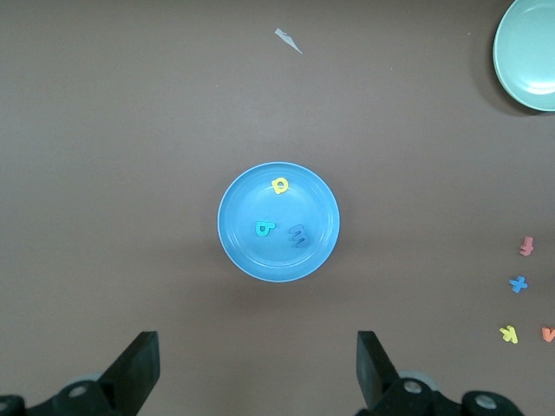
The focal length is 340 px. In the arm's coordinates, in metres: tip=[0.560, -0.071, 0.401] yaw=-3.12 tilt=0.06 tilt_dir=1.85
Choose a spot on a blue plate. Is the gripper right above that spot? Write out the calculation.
Blue plate: at (278, 214)
Where the gripper would land: (270, 214)
Gap right in the image ≈ 0.014 m
Gap up in the image ≈ -0.001 m
Image right, in the arm's axes = (cos(yaw), sin(yaw)) = (cos(-3.12), sin(-3.12)) = (-1.000, -0.022)
Image up, in the arm's axes = (-sin(yaw), cos(yaw)) = (0.022, -1.000)
Move = gap right × image right + gap up × image up = 0.014 × (-1.000, -0.022) + (-0.001) × (0.022, -1.000) = (-0.014, 0.001) m
New position = tip + move = (0.560, -0.071) + (-0.014, 0.001) = (0.546, -0.070) m
Distance to move = √((-0.014)² + 0.001²) = 0.014 m
Lined up (within 0.02 m)? 0.014 < 0.02, so yes
